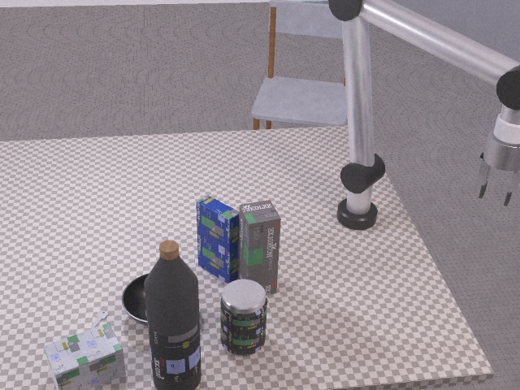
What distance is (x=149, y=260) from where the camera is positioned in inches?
57.99

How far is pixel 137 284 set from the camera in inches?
53.43

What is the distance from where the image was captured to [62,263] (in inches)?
57.31

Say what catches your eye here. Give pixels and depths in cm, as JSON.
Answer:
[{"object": "jar", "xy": [243, 317], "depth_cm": 119.2}]

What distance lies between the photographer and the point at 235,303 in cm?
119.4

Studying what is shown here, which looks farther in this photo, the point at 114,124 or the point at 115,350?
the point at 114,124

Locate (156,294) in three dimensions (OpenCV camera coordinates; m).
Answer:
(-0.164, 0.157, 1.044)

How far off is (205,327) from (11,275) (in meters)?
0.449

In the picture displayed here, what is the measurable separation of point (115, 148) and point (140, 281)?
607mm

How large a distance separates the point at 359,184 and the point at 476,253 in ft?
5.401

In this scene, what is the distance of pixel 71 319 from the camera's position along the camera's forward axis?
4.330 ft

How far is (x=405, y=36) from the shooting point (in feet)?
4.217

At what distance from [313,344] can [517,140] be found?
1.789ft

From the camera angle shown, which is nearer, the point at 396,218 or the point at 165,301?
the point at 165,301

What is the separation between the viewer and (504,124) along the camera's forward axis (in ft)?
4.006

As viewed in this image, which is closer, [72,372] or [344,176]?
[72,372]

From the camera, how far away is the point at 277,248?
1325 mm

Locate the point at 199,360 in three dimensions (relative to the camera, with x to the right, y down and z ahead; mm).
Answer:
(-107, 293, 1170)
